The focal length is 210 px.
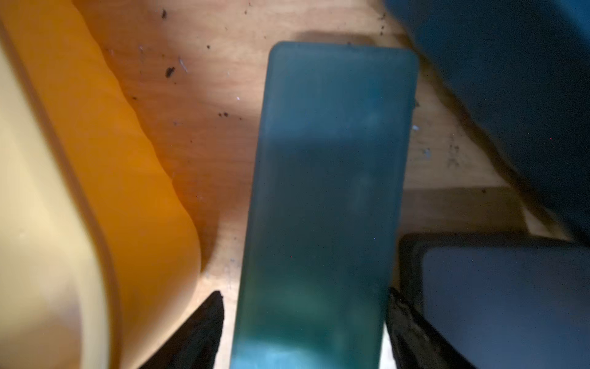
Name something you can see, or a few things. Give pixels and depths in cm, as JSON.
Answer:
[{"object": "dark green pencil case", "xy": [325, 191], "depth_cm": 8.8}]

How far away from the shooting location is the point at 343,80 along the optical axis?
91 millimetres

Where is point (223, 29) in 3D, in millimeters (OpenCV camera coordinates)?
(-46, -87, 126)

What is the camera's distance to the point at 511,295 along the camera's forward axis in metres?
0.081

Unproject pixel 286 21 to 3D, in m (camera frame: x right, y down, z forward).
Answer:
(-0.007, -0.088, 0.121)

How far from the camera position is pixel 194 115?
5.00 inches

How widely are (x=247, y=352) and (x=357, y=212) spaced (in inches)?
2.87

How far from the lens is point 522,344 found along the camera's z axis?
0.263ft

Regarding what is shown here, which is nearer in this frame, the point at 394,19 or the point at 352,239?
the point at 352,239

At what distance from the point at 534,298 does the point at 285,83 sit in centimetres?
12.9

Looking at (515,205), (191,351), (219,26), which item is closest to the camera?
(191,351)

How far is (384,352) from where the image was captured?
0.333 feet

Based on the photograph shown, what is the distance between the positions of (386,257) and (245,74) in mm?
118

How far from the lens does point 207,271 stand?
0.408 feet

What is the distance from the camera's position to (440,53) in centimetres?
9.1

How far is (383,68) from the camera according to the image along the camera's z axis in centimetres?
8.9

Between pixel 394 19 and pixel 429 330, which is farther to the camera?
pixel 394 19

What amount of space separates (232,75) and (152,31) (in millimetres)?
61
